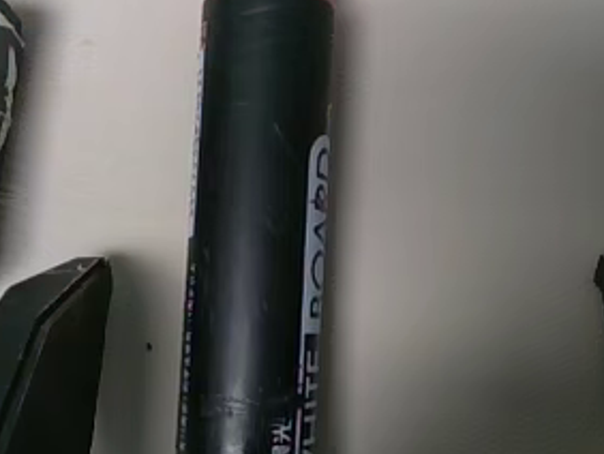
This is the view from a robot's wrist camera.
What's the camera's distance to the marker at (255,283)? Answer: ~0.110 m
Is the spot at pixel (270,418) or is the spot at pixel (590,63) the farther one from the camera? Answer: the spot at pixel (590,63)
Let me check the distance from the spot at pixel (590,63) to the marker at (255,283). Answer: ~0.062 m
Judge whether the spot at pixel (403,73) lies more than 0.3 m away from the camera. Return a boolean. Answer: false
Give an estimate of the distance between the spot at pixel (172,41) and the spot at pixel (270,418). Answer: ~0.059 m
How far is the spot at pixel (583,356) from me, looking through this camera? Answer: ~0.123 m
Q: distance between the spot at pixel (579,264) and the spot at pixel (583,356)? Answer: ~0.013 m
